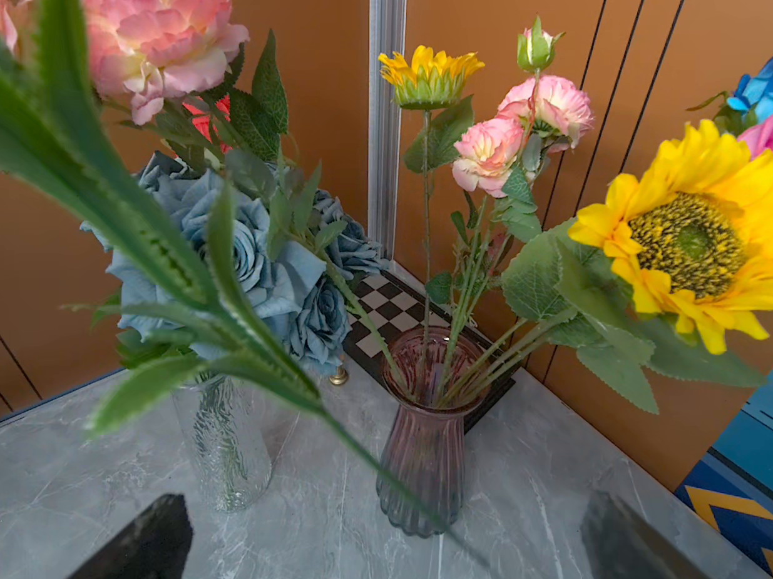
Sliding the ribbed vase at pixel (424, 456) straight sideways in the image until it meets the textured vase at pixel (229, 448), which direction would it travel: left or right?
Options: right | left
left
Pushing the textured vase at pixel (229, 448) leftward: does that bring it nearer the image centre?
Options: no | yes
no
